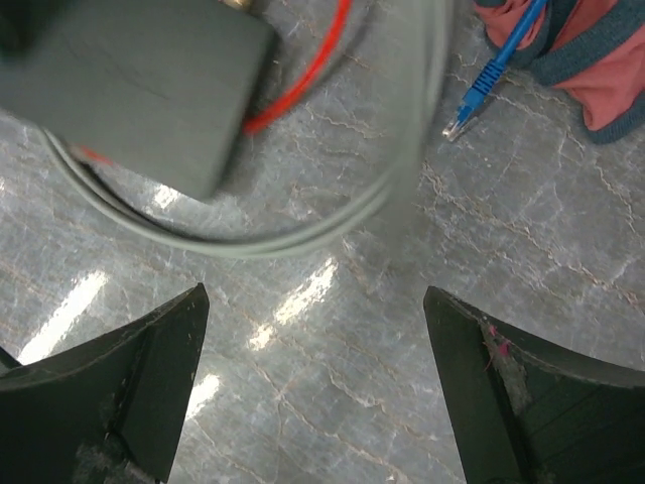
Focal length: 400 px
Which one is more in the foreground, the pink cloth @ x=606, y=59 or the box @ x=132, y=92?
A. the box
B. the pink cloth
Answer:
B.
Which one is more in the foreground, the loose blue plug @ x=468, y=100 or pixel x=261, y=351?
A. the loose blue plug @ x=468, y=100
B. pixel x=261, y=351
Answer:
A.
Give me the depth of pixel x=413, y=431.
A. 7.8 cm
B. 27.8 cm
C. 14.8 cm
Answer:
B.
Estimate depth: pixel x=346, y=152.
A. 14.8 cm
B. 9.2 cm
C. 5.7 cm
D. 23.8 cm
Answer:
D.
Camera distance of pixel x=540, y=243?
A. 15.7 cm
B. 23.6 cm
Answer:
B.
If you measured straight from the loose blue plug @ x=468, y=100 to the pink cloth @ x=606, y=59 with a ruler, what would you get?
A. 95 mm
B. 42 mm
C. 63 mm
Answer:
C.
